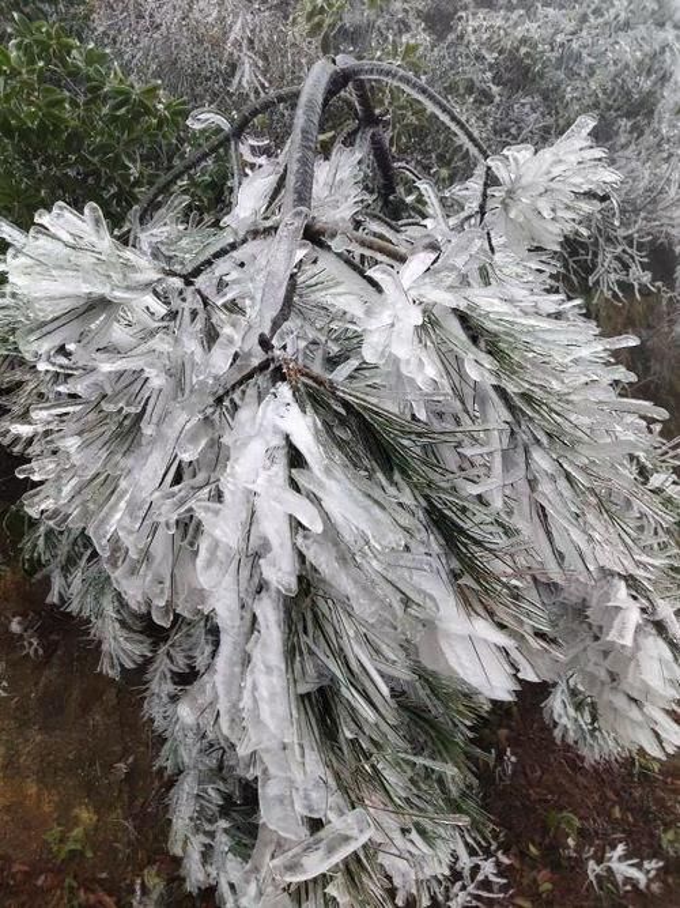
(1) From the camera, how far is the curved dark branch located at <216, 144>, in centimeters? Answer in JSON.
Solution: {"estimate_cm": 81.0}
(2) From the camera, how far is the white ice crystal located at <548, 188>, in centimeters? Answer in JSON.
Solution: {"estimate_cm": 77.5}
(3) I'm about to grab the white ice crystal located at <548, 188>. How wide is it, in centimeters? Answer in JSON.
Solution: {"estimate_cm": 10.4}
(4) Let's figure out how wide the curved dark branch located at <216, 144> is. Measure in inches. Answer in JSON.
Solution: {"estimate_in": 0.5}
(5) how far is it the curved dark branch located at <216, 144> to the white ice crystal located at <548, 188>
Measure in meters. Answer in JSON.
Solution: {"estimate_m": 0.327}
